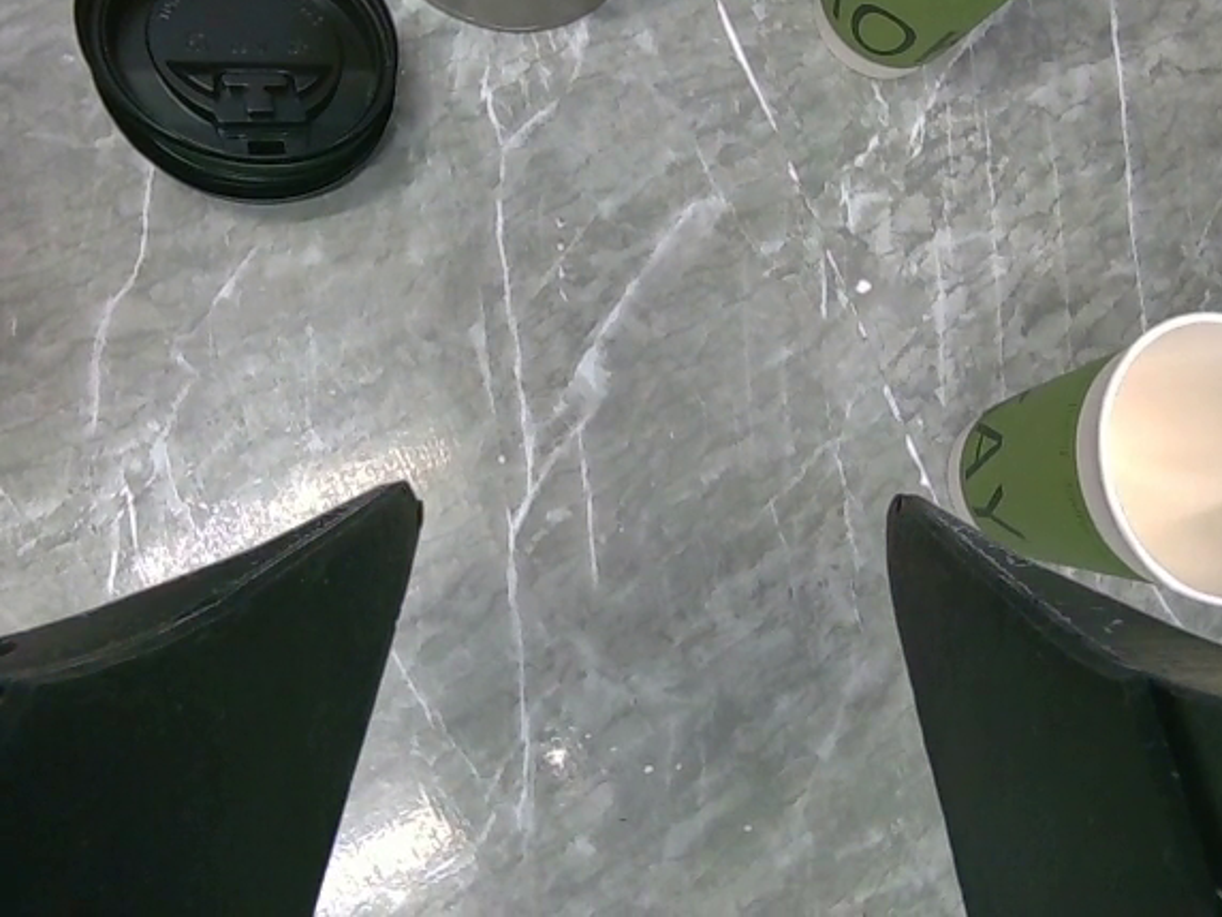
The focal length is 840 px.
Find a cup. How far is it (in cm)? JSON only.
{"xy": [1180, 430], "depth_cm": 28.9}
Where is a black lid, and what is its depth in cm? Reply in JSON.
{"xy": [240, 41], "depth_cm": 27.8}
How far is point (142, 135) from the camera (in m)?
0.266
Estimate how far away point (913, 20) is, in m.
0.320
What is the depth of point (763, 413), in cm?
33.5
